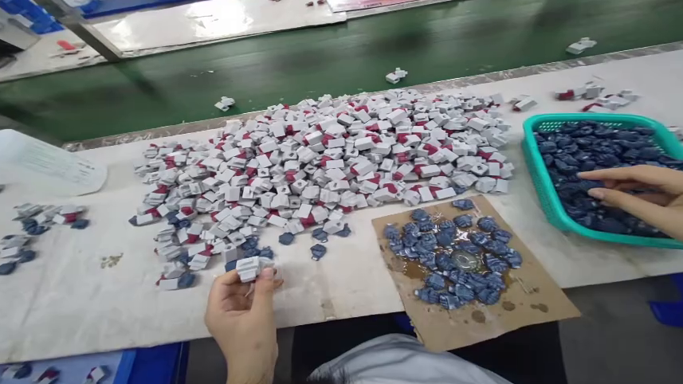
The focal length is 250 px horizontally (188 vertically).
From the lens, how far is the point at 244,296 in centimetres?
29.8

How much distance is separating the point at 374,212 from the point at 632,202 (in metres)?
0.25

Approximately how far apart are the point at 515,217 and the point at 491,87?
0.29m

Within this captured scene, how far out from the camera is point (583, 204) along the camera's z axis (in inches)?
12.06

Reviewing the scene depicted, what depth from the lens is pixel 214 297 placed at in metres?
0.27

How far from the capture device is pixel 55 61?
0.66m

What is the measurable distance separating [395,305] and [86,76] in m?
1.03

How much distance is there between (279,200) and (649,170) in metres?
0.38

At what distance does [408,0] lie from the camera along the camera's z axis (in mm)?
603

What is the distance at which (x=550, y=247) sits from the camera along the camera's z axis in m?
0.33

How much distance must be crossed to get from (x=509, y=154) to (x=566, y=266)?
0.20 metres

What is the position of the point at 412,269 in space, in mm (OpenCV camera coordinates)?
(81, 116, 327)

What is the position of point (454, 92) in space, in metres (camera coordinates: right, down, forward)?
(0.197, -0.232, 0.417)

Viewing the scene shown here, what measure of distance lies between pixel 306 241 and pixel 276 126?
224 millimetres

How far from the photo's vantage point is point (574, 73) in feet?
1.41

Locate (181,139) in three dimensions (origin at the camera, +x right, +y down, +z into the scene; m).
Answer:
(-0.299, -0.130, 0.437)

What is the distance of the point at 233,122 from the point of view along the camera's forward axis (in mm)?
425

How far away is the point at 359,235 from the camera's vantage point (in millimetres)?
352
